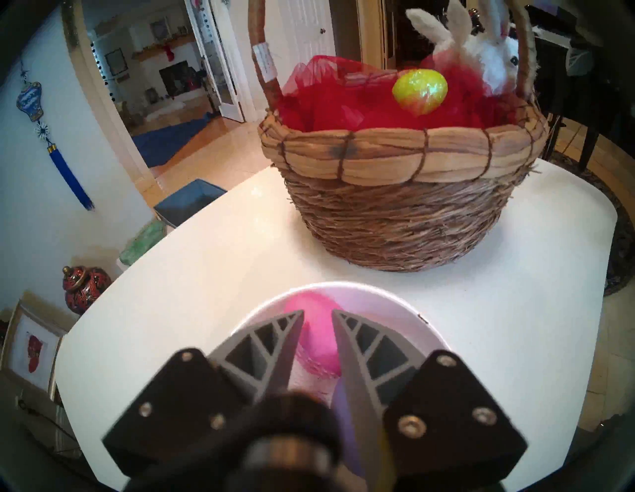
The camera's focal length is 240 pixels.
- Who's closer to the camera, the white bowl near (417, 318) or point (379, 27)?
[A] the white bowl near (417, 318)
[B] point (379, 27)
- [A]
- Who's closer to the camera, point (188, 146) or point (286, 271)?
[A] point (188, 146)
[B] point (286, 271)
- [B]
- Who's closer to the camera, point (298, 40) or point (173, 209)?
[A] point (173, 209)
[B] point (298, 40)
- [A]
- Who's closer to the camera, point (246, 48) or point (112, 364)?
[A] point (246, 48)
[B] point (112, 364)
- [B]
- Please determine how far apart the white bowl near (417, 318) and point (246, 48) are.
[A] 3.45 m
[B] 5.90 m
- [A]
